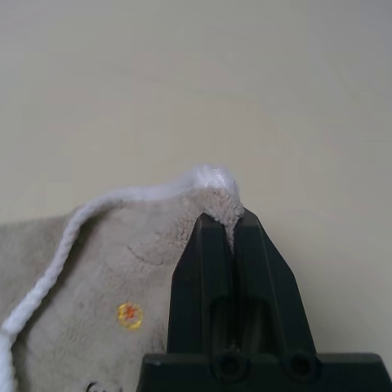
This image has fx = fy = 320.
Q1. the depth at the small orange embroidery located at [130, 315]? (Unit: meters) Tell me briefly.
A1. The small orange embroidery located at [130, 315] lies at roughly 0.162 meters from the camera.

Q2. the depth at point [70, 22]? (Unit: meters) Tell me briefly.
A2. Point [70, 22] lies at roughly 0.291 meters from the camera.

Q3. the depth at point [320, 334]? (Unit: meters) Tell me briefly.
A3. Point [320, 334] lies at roughly 0.197 meters from the camera.

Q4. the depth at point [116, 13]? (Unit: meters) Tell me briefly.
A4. Point [116, 13] lies at roughly 0.305 meters from the camera.

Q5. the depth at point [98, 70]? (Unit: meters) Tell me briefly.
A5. Point [98, 70] lies at roughly 0.276 meters from the camera.

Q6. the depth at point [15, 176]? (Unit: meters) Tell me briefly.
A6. Point [15, 176] lies at roughly 0.222 meters from the camera.

